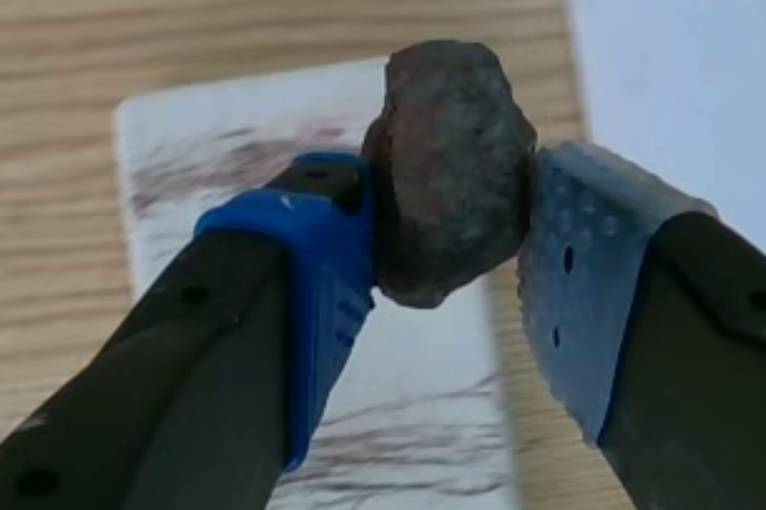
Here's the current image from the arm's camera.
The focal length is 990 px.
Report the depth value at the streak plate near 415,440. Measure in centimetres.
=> 16.5 cm or so.
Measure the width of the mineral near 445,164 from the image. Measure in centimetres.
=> Around 2.1 cm, I'd say.
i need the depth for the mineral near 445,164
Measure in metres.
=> I'd say 0.126 m.
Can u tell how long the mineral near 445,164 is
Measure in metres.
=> close to 0.035 m
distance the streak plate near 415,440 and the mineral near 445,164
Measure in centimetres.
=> About 6.0 cm, straight-line.
